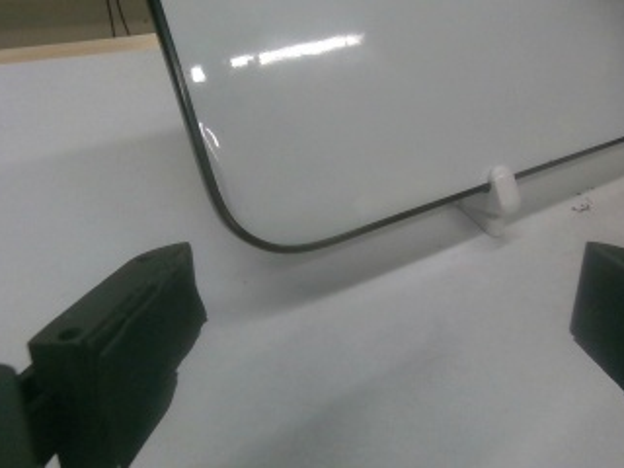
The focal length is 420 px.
The actual distance between the surface at (488, 301) and the surface at (367, 250) is close to 6 cm.
The surface at (377, 160) has a depth from the camera of 17 cm.
Along the camera's viewing axis, the surface at (482, 86) is 19 cm out.
The surface at (377, 160) and the surface at (63, 119) sit about 21 cm from each other.
Behind the surface at (367, 357), at a greater camera distance, sits the surface at (367, 250), by 4 cm.
From the lens, the surface at (63, 119) is about 27 cm away.
